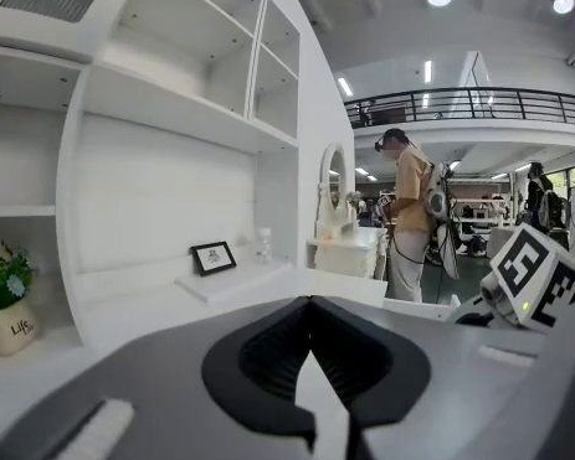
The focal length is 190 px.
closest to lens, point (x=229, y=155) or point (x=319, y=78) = point (x=229, y=155)
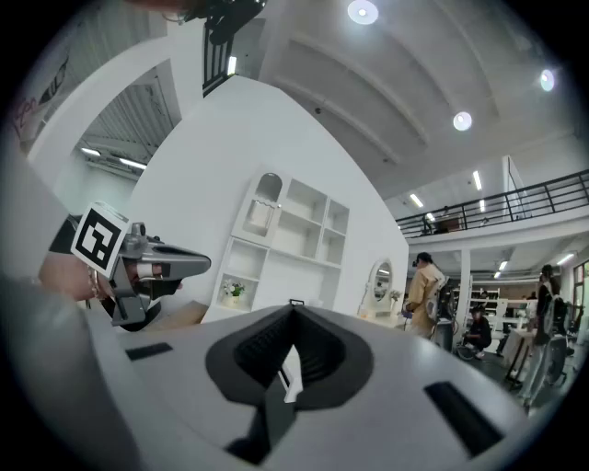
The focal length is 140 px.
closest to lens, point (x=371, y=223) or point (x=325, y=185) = point (x=325, y=185)
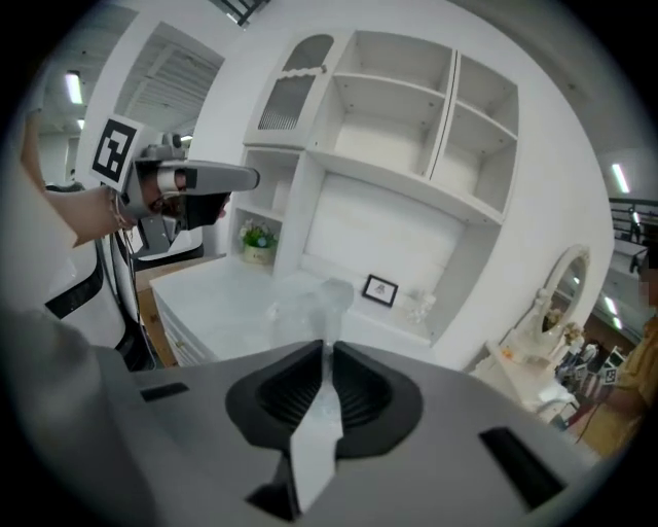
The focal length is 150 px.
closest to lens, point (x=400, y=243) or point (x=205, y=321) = point (x=205, y=321)
